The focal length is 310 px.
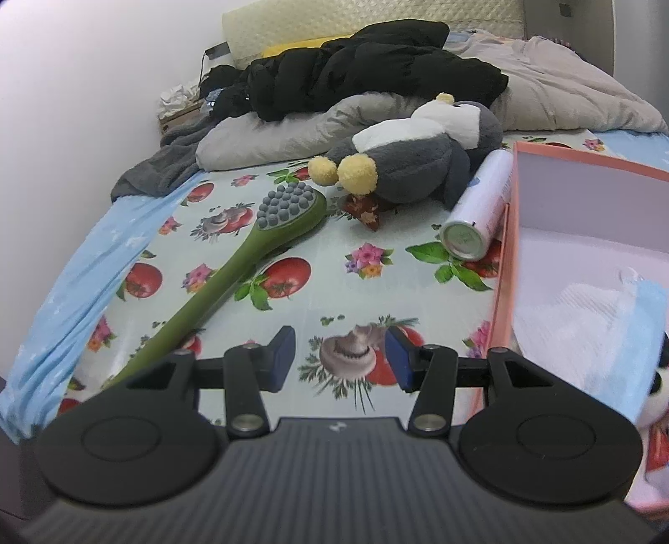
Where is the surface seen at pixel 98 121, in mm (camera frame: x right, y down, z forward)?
(-1257, -723, 1130)

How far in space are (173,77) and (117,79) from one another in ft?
1.400

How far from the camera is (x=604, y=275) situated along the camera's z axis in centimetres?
26.6

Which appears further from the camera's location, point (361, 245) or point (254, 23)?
point (254, 23)

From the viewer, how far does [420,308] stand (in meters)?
0.317

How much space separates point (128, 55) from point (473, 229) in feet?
6.487

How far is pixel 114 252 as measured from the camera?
56.2 centimetres

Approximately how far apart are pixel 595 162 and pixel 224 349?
0.479 meters

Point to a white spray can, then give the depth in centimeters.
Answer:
(477, 209), 32.4 centimeters

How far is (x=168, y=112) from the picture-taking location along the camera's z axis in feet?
5.080

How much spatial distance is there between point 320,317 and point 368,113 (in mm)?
423

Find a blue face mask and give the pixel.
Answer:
(627,335)

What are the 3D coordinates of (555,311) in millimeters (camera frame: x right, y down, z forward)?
(207, 49, 242)

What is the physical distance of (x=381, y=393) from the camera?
259 mm

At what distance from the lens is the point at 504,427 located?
54 millimetres

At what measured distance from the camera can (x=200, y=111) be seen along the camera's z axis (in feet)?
4.690

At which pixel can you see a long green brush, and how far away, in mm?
[234, 268], 397 mm

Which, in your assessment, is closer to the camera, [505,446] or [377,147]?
[505,446]

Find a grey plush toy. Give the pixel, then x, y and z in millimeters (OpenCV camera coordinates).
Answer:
(418, 159), at (96, -121, 353)

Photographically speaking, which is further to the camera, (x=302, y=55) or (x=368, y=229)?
(x=302, y=55)

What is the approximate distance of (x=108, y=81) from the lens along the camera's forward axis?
1.119 m
